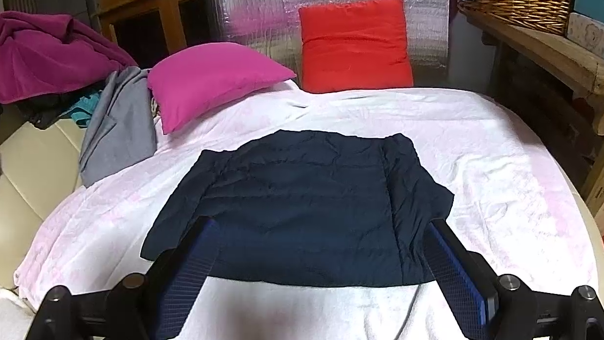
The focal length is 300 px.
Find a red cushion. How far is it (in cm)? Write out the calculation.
Location: (355, 46)
Edge pixels: (302, 48), (406, 41)
Apparent size = √((406 - 302)² + (48 - 41)²) = 104 px
Physical size ≈ 38.8 cm
Depth = focal length × physical size / apparent size = 300 × 38.8 / 104 = 111.9 cm
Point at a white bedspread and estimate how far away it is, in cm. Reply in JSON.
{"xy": [515, 212], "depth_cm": 45.2}
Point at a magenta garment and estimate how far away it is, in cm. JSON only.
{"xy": [75, 51], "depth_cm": 68.4}
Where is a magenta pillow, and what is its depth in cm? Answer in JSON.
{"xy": [203, 77], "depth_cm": 76.7}
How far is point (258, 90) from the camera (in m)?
0.881
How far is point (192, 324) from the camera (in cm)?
33.4
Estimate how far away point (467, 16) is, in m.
1.002
